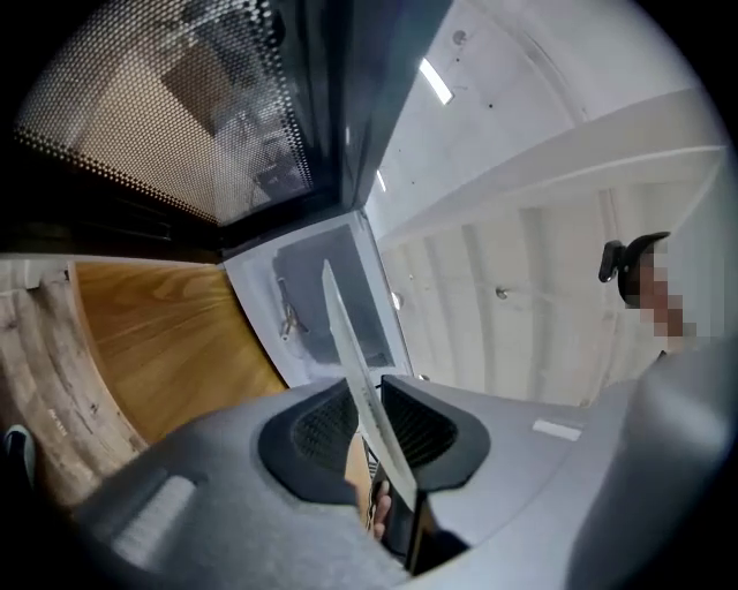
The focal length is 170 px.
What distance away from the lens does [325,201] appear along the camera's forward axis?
0.20 m

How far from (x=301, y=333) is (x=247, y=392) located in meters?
0.13

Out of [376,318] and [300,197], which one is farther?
[376,318]

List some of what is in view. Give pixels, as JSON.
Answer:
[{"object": "plate", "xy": [345, 335]}]

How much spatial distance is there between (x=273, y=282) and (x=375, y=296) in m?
0.17

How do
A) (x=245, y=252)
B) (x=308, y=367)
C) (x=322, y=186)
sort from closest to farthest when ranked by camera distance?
(x=322, y=186) → (x=245, y=252) → (x=308, y=367)

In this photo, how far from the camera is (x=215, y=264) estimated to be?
0.21 metres

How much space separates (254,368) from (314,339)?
0.363ft

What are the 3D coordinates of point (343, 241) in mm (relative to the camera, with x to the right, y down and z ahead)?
(-42, -79, 262)

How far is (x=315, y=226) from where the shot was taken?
0.25m

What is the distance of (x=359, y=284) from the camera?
28.7 centimetres

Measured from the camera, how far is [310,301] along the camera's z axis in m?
0.28

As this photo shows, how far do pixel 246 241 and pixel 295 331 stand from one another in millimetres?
163

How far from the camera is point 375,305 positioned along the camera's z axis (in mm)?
300

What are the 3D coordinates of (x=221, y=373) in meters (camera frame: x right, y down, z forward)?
(-0.184, 0.103, 0.166)

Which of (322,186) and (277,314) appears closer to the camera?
(322,186)

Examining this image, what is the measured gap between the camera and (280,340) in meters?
0.27

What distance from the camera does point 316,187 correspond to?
169 mm
